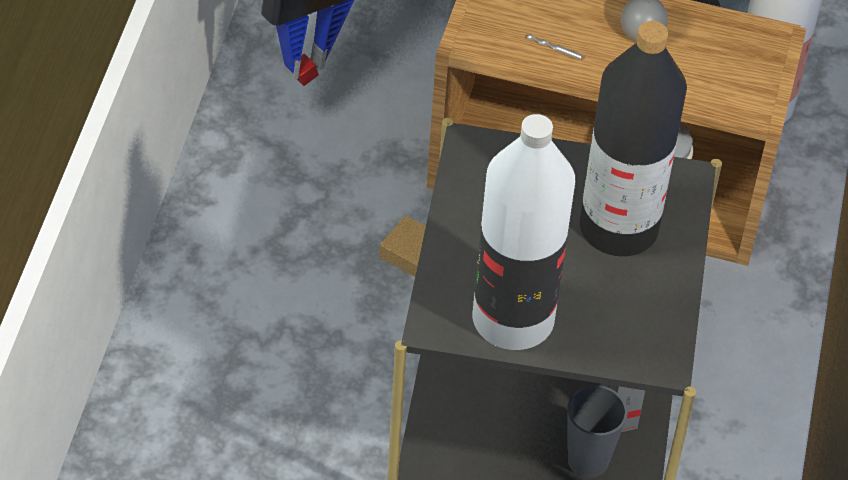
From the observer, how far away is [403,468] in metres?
2.750

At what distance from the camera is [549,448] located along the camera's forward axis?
2.776 metres

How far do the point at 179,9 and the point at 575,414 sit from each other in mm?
690

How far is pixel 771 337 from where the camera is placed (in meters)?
2.903

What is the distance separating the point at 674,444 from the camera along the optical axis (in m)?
2.539

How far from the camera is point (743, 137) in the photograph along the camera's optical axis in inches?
120.36

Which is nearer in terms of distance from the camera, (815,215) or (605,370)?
(605,370)

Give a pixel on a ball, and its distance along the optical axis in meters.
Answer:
(641,14), 2.810 meters

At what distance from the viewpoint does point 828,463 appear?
12.755 ft

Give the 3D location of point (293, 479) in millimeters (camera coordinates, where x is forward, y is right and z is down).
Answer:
(2748, -152, 279)

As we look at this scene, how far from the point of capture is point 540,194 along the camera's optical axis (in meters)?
2.299

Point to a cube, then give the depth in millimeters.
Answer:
(307, 70), 2945 millimeters

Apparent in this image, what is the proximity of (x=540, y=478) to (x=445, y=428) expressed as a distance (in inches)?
5.07

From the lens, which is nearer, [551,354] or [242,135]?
[551,354]

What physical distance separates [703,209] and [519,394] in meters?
0.357

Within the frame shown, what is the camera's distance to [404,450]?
2.765 m

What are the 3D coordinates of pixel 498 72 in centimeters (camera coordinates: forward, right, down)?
(282.0, 8.9, -20.0)

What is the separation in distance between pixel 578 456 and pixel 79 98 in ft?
6.070

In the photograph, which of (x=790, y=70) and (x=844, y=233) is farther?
(x=844, y=233)
